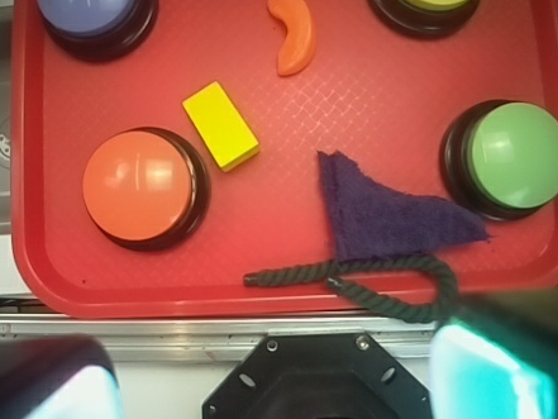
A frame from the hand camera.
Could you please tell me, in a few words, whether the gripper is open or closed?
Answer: The gripper is open
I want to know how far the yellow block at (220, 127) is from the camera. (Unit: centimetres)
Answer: Close to 29.8 centimetres.
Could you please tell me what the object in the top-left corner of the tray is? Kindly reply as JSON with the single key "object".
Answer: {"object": "blue push button with a black base"}
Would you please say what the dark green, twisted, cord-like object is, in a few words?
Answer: A piece of rope
